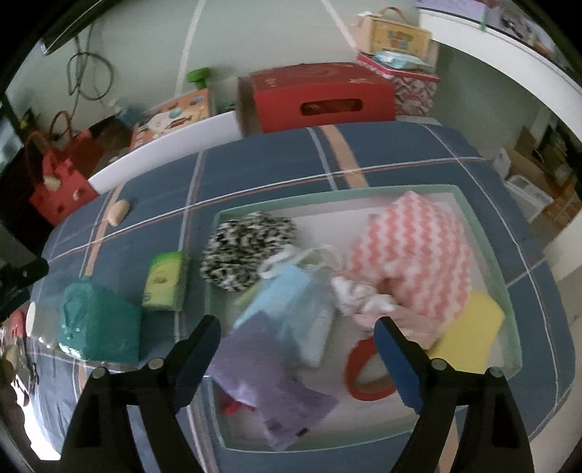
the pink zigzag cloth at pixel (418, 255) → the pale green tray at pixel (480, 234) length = 0.11 m.
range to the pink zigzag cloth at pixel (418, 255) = 0.17 m.
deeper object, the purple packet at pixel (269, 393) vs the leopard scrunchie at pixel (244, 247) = The leopard scrunchie.
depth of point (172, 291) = 0.20 m.
